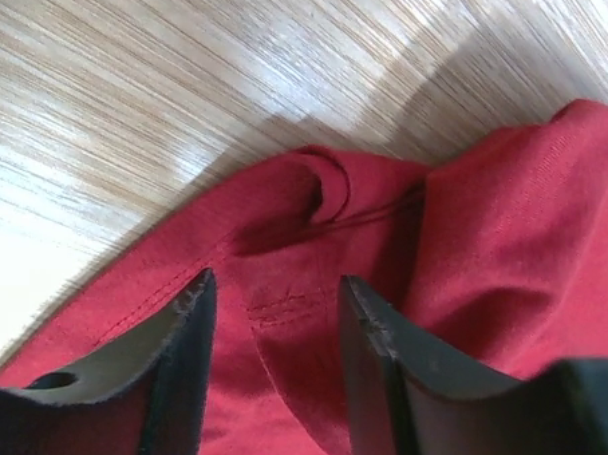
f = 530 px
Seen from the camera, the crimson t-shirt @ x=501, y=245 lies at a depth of 0.14 meters.
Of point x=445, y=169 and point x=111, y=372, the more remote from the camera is point x=445, y=169.
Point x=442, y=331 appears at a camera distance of 0.15 meters.
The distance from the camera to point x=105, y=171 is 0.14 meters.
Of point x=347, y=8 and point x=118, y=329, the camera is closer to point x=347, y=8.
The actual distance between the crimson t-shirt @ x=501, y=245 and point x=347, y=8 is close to 0.07 meters.
